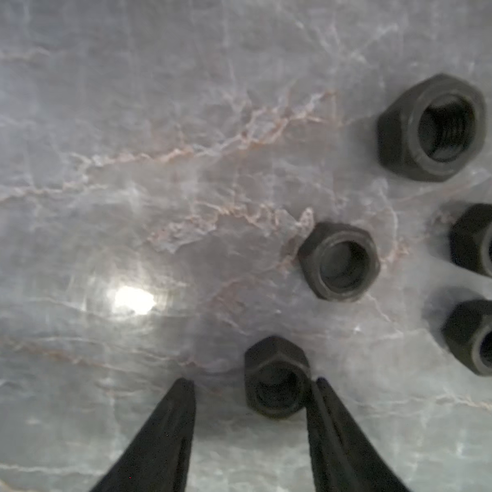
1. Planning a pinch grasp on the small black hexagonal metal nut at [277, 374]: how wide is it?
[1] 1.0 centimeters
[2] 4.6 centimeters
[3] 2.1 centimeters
[3]
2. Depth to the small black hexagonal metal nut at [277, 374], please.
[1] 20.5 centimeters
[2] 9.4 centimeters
[2]
